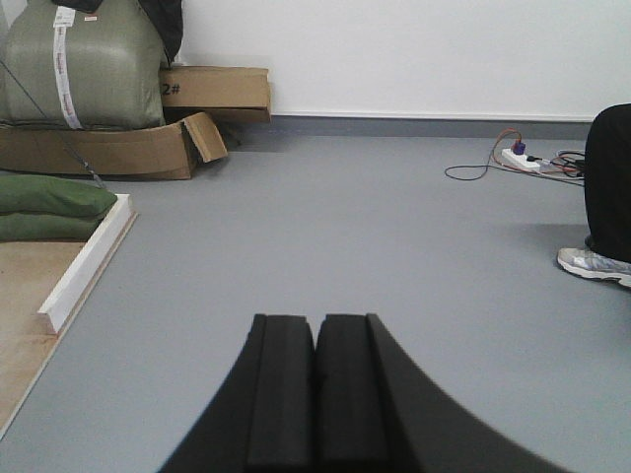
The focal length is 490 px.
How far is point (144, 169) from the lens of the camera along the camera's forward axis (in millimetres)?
2129

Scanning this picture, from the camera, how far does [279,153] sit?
2.481 m

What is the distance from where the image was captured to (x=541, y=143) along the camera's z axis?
103.62 inches

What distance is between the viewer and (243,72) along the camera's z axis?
234.6cm

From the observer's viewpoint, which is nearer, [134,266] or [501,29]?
[134,266]

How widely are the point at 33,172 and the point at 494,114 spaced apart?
2276mm

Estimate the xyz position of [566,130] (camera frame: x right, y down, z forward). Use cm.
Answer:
(135.1, -47.8, 264.6)

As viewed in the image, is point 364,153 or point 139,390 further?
point 364,153

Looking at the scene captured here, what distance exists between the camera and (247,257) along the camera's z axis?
5.584 feet

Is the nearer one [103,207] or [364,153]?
[103,207]

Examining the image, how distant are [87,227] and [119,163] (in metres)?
0.489

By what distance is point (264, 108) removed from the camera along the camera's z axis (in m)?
2.294

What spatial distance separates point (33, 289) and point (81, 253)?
0.173 metres

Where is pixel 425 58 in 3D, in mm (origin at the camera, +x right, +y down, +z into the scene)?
(552, -805, 2456)

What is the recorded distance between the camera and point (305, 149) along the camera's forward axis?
252.2 cm

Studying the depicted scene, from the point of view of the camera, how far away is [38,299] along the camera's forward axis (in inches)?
57.97

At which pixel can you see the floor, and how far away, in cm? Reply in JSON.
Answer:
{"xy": [346, 228], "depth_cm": 188.4}

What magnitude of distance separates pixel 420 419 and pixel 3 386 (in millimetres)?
1407
